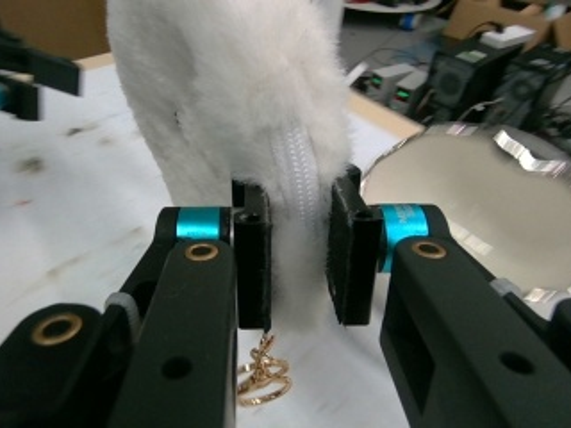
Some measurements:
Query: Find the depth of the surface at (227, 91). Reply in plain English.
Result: From where the picture was taken, the surface at (227, 91) is about 0.3 ft away.
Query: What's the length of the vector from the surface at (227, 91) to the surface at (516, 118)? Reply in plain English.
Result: The real-world distance between the surface at (227, 91) and the surface at (516, 118) is approximately 5.7 ft.
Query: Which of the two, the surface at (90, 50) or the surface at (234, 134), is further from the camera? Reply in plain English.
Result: Comparing how far the surface at (90, 50) and the surface at (234, 134) are from the camera, the farther is the surface at (90, 50).
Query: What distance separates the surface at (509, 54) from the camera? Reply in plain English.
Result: Measured from the camera, the surface at (509, 54) is 5.0 ft away.
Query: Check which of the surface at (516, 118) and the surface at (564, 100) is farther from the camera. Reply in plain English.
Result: Between the surface at (516, 118) and the surface at (564, 100), the more distant from the lens is the surface at (564, 100).
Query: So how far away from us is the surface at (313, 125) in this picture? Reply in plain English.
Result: Looking through the camera, the surface at (313, 125) is about 0.3 ft away.
